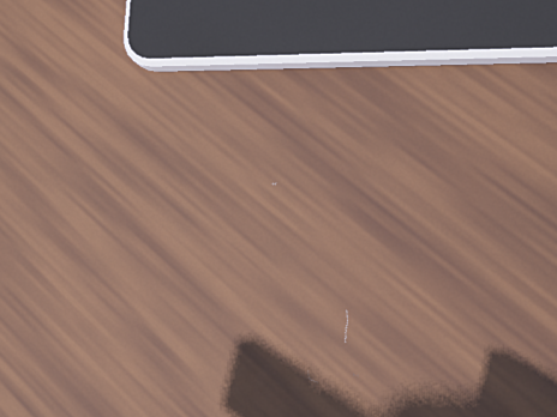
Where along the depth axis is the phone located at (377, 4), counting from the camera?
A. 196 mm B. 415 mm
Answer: A
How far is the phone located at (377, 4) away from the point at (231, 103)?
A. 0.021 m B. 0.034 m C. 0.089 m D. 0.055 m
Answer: D
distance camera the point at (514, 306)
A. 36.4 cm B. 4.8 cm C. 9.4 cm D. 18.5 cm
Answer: D
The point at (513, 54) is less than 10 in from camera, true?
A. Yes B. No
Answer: A
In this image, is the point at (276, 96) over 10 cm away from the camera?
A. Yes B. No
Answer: A
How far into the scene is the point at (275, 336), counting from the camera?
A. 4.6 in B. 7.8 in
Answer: B
